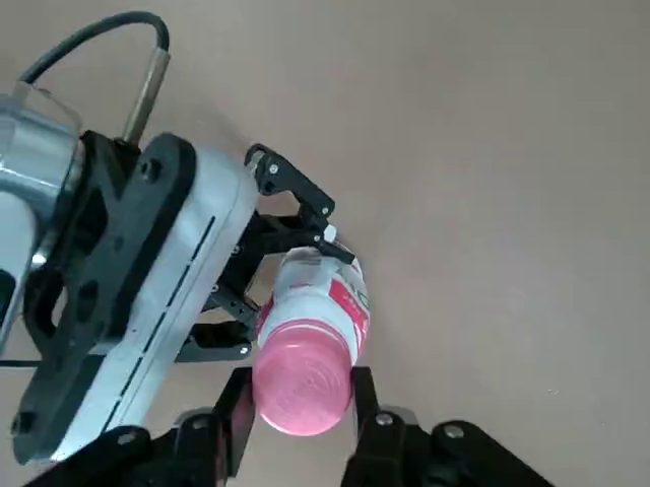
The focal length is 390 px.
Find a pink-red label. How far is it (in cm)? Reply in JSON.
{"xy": [341, 294], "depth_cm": 19.7}
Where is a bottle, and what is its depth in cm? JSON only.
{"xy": [315, 317], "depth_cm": 17.0}
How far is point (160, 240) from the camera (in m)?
0.113
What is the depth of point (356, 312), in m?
0.199
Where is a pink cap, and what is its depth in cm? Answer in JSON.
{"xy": [303, 364], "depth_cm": 14.5}
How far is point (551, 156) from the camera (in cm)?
33.0
